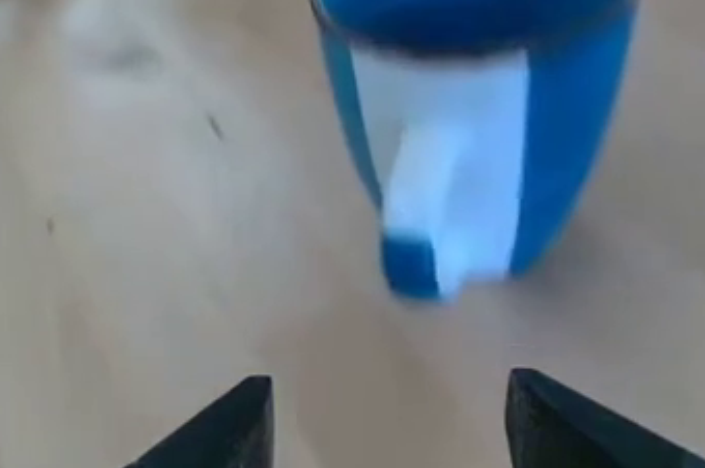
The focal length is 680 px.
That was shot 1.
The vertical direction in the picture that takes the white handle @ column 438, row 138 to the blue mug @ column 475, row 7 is up.
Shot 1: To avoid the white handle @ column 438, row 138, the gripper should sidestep left.
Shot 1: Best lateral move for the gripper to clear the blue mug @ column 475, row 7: left.
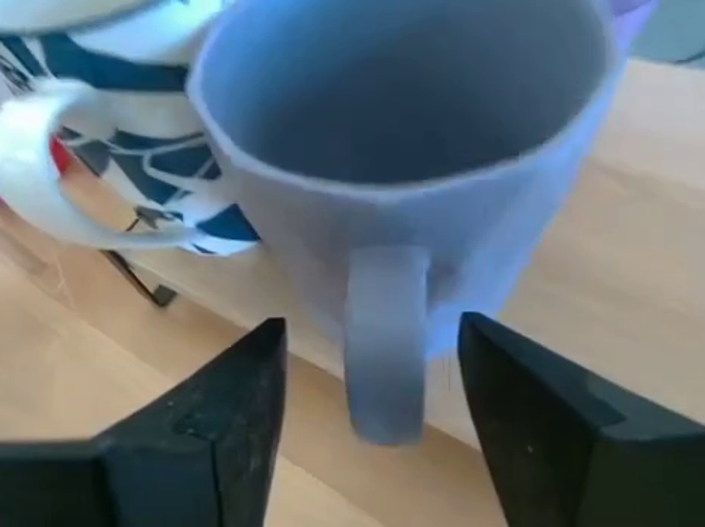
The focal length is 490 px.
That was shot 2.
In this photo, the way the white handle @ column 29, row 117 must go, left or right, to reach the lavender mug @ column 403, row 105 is right.
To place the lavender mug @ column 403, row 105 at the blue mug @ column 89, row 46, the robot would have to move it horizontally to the left in the image.
